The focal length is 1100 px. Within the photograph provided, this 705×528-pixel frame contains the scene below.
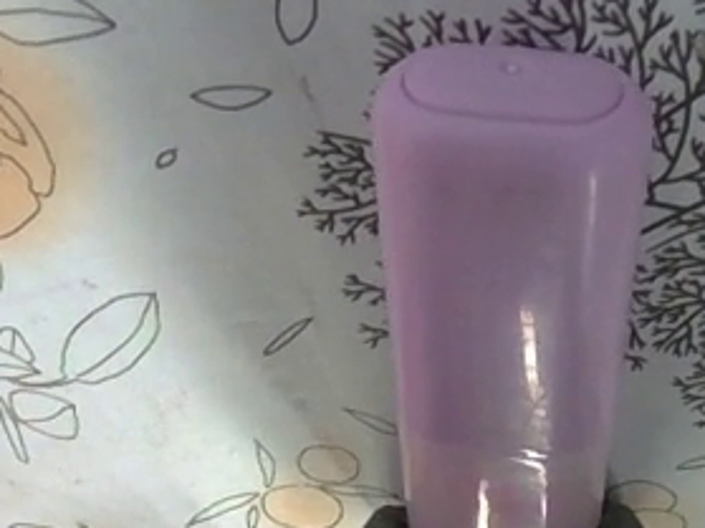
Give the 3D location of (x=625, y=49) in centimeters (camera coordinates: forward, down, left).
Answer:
(10.0, -2.0, -2.5)

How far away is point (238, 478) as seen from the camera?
0.495 ft

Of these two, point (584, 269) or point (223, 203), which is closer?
point (584, 269)

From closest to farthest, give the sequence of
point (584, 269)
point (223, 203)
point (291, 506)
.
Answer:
point (584, 269), point (223, 203), point (291, 506)

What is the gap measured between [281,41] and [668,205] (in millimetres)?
41

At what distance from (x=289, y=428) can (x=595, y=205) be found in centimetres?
6.3

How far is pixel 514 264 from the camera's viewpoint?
98 millimetres

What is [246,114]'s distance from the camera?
4.45 inches

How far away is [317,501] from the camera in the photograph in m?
0.15

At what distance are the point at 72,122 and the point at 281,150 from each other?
21 millimetres

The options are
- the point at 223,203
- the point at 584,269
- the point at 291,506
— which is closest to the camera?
the point at 584,269

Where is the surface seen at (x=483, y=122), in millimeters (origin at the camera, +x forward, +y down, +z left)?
(92, -12, -11)

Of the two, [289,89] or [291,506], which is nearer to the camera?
[289,89]

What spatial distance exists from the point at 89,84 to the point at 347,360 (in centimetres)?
4.2

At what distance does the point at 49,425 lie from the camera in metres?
0.15

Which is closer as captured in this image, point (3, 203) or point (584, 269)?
point (584, 269)

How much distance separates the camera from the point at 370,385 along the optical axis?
0.443ft

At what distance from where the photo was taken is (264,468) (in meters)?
0.15

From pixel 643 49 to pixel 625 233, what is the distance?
17mm

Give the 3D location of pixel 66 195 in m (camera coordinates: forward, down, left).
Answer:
(0.124, -0.007, 0.030)

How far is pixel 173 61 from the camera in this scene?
111 mm

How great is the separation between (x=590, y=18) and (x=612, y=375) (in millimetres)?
36

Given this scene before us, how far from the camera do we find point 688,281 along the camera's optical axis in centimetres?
11.6
